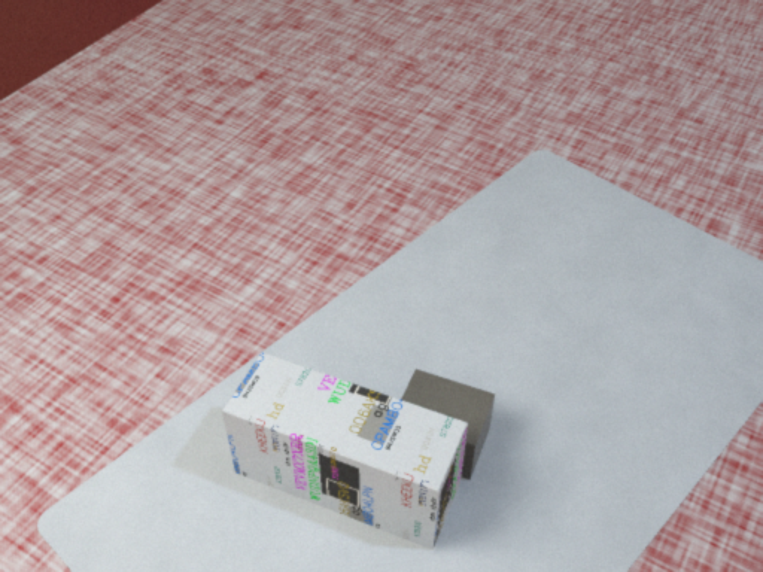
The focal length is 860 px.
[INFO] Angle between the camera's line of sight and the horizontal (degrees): 46
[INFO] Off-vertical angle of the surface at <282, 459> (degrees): 0
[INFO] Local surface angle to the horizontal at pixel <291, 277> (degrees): 0
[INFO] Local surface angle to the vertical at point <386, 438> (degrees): 90
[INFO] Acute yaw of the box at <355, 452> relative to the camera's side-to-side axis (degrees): 23
